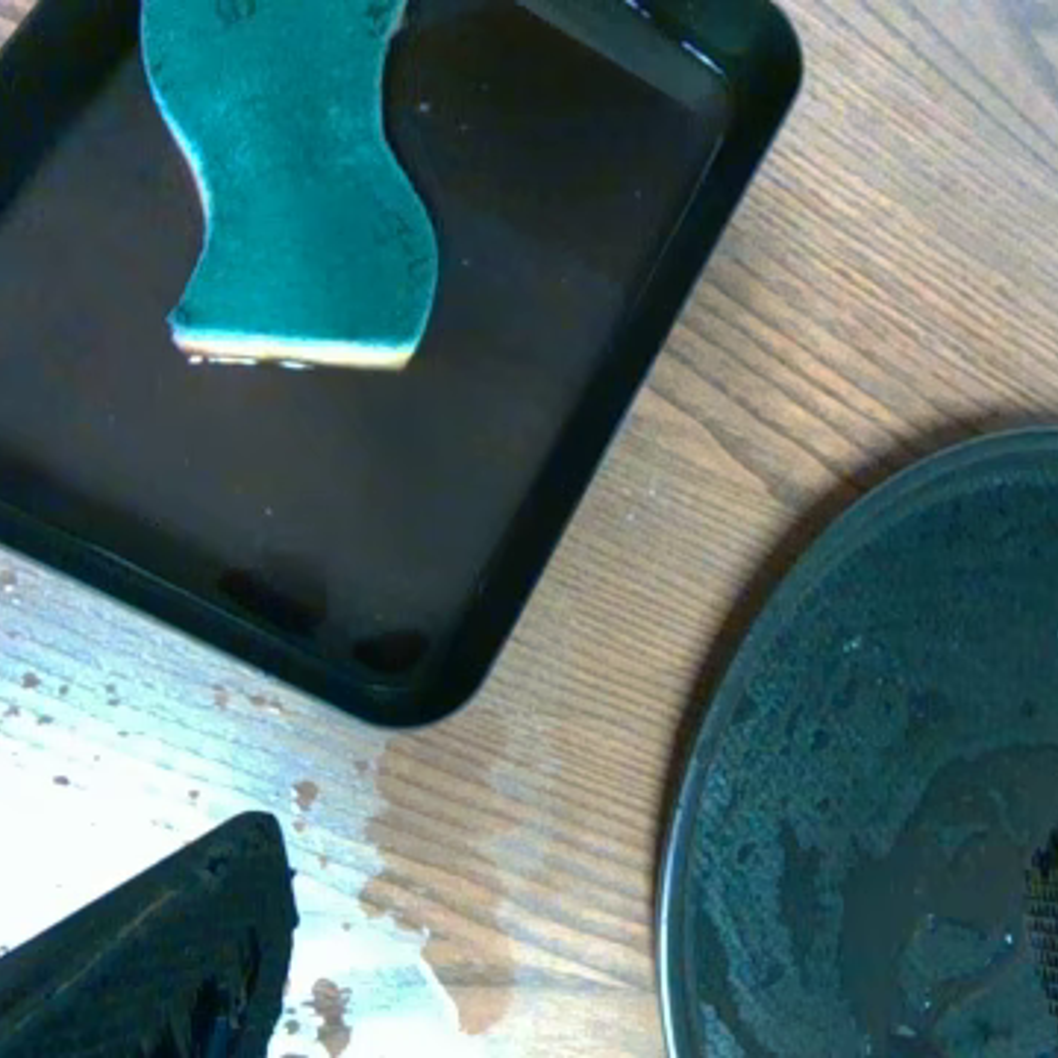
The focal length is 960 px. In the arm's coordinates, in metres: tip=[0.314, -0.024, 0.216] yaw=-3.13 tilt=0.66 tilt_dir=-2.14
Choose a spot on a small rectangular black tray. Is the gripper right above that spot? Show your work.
Small rectangular black tray: at (318, 512)
Where the gripper would land: (381, 687)
Error right in the picture ≈ -0.019 m
Error up in the picture ≈ 0.053 m
Picture right, in the arm's axes = (cos(yaw), sin(yaw)) = (cos(-3.13), sin(-3.13)) = (-1.000, -0.012)
Picture up, in the arm's axes = (-sin(yaw), cos(yaw)) = (0.012, -1.000)
Move = error right × picture right + error up × picture up = -0.019 × (-1.000, -0.012) + 0.053 × (0.012, -1.000) = (0.020, -0.053) m
New position = tip + move = (0.314, -0.024) + (0.020, -0.053) = (0.334, -0.077) m
Length of the move = √(0.020² + (-0.053)²) = 0.057 m
Lined up (within 0.02 m)? 0.057 ≥ 0.02, so no
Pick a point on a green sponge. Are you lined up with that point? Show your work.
Green sponge: at (312, 283)
Where the gripper would land: (381, 687)
Error right in the picture ≈ -0.026 m
Error up in the picture ≈ 0.116 m
Picture right, in the arm's axes = (cos(yaw), sin(yaw)) = (cos(-3.13), sin(-3.13)) = (-1.000, -0.012)
Picture up, in the arm's axes = (-sin(yaw), cos(yaw)) = (0.012, -1.000)
Move = error right × picture right + error up × picture up = -0.026 × (-1.000, -0.012) + 0.116 × (0.012, -1.000) = (0.027, -0.116) m
New position = tip + move = (0.314, -0.024) + (0.027, -0.116) = (0.341, -0.140) m
Length of the move = √(0.027² + (-0.116)²) = 0.119 m
Lined up (within 0.02 m)? 0.119 ≥ 0.02, so no
